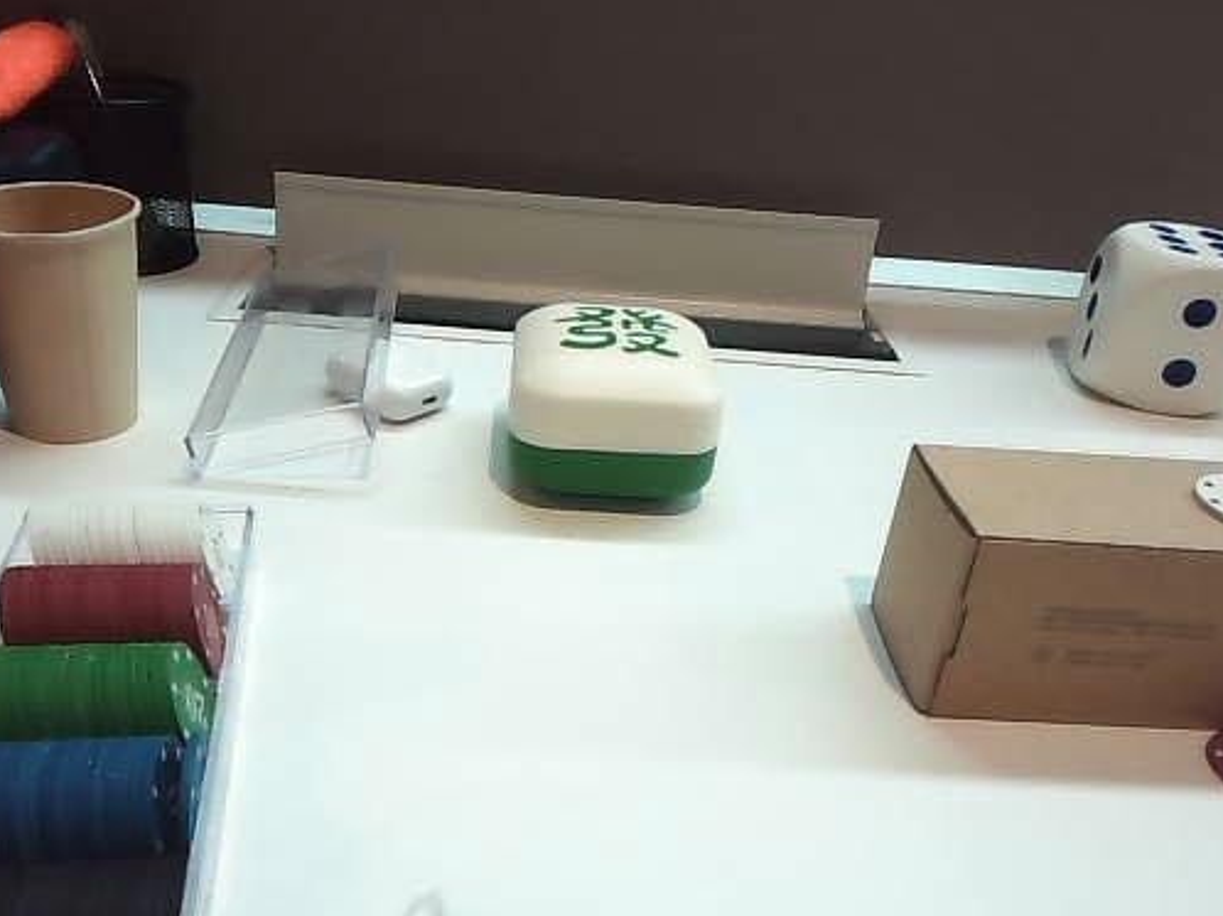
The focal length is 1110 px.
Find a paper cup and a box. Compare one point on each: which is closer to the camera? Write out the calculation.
Paper cup: at (47, 249), depth ~ 42.8 cm
Box: at (1052, 585), depth ~ 33.6 cm
Depths: 33.6 < 42.8
Answer: box
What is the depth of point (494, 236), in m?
0.685
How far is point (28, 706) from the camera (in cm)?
28.4
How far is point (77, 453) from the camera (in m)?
0.473
